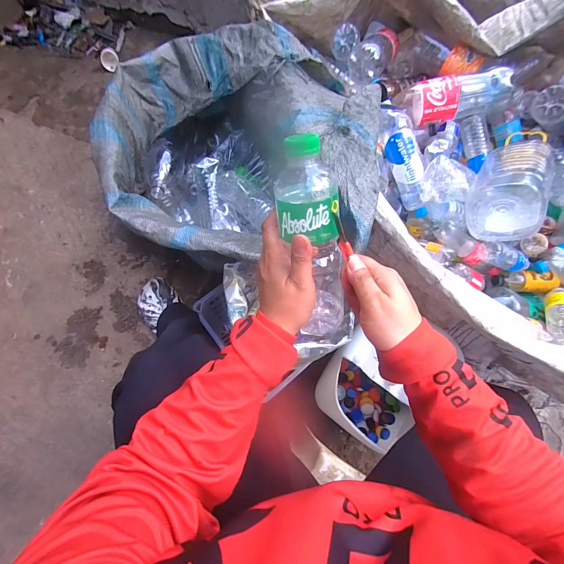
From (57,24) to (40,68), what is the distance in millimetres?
216

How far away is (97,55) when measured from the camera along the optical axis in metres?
1.45

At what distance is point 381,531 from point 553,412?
114.3 cm

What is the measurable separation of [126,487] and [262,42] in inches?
32.11

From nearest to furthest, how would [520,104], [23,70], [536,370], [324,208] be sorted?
1. [324,208]
2. [536,370]
3. [520,104]
4. [23,70]

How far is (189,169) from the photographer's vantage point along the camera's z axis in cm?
86.0

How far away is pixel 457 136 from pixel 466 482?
2.767 feet

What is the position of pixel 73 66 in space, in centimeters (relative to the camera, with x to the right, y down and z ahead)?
(-96.9, -100.6, 141.3)

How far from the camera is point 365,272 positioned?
0.28 metres

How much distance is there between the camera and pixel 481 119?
806mm

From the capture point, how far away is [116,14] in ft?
4.61

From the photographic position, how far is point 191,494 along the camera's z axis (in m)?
0.26

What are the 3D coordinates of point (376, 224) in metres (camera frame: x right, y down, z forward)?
(0.171, -0.104, 0.550)

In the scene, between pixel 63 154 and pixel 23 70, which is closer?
pixel 63 154

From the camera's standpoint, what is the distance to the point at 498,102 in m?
0.77

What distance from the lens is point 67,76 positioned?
1.39m

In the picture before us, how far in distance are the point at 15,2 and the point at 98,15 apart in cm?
36.9

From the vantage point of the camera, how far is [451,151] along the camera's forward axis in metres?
0.83

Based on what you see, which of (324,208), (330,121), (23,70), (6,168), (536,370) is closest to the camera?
(324,208)

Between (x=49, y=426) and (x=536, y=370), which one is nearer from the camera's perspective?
(x=536, y=370)

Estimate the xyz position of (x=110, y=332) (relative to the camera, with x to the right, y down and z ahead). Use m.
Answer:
(-0.449, 0.132, 0.795)

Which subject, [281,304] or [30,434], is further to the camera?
[30,434]

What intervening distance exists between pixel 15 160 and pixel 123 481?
1169mm
